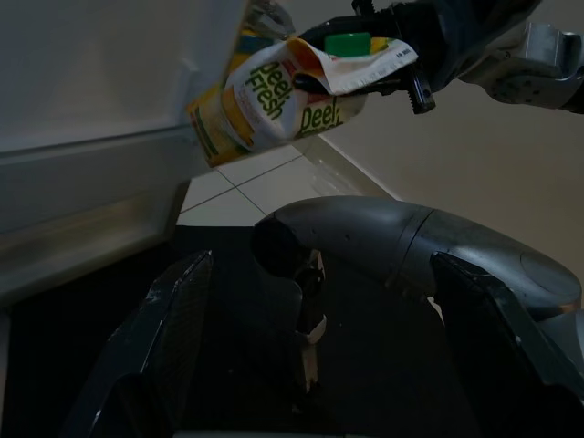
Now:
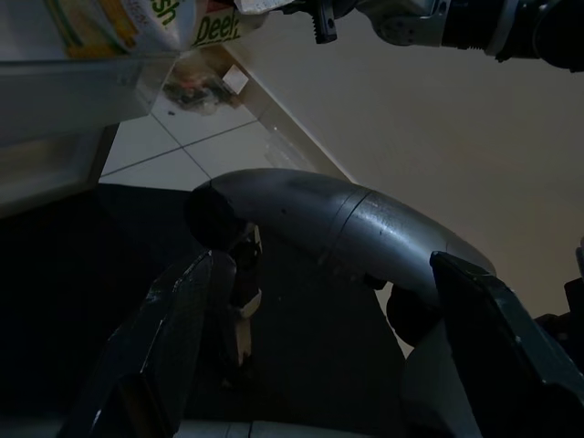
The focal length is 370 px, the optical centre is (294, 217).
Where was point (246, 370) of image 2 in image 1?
[316, 398]
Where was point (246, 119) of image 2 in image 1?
[293, 155]
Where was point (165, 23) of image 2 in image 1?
moved
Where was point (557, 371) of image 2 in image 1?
on the gripper
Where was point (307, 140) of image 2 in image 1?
[353, 169]
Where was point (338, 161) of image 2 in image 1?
[385, 185]
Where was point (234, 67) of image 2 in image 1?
hidden
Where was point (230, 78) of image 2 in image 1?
hidden
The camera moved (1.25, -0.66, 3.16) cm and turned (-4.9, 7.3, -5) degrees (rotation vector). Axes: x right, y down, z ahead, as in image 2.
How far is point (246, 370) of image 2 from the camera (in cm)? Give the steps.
Match in image 1: (316, 398)
Lens distortion: small
Without the rotation = (316, 398) rotated by (4.9, -7.3, 5) degrees = (255, 360)
Disparity in y = 360 - 370 = -10 px
Pixels from centre = 360 - 217 = 143 px
Depth = (focal length * move down - pixels from centre * move ahead) / disparity = (370 * (-0.66) - 143 * 3.16) / (-10) = (-244.2 - 451.88) / (-10) = -696.08 / (-10) = 69.6 cm
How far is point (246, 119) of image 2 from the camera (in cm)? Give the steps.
Match in image 1: (293, 155)
Lens distortion: small
Without the rotation = (293, 155) rotated by (4.9, -7.3, 5) degrees = (252, 119)
Disparity in x = 252 - 246 = 6 px, too small to triangulate
Estimated depth ≈ 116.7 cm
